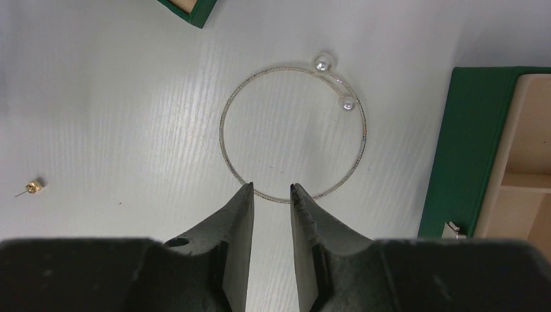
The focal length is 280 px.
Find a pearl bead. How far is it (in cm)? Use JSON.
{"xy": [324, 61], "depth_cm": 19.0}
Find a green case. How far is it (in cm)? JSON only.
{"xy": [483, 86], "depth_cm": 16.2}
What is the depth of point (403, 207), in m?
0.23
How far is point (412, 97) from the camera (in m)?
0.20
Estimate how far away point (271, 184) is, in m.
0.23
